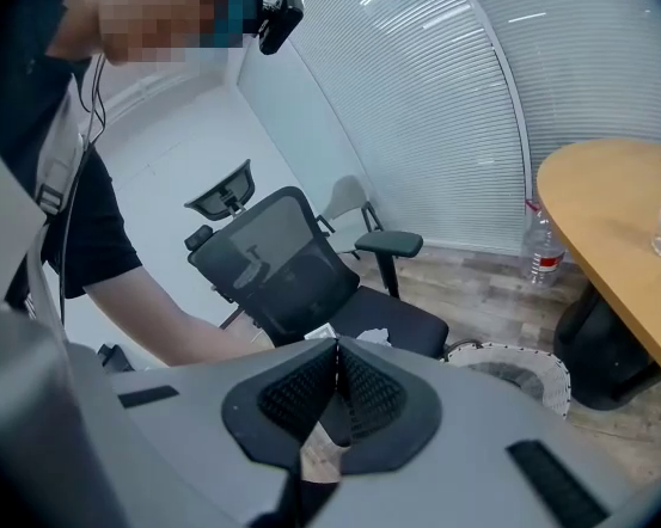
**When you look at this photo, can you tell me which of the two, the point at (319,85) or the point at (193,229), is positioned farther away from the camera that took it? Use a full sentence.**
Of the point at (319,85) and the point at (193,229), the one sitting further away is the point at (193,229).

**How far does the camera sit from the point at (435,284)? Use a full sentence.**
From the viewpoint of this photo, the point at (435,284) is 112 centimetres away.

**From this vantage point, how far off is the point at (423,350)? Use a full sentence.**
The depth of the point at (423,350) is 48 centimetres.

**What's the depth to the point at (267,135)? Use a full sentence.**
In camera coordinates, the point at (267,135) has a depth of 186 centimetres.

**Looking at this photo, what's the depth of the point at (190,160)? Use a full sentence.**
Looking through the camera, the point at (190,160) is about 160 centimetres away.

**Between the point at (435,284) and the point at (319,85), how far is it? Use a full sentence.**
Going straight from the point at (319,85) to the point at (435,284) covers 168 centimetres.

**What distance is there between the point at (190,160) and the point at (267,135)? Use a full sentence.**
The Euclidean distance from the point at (190,160) to the point at (267,135) measures 95 centimetres.

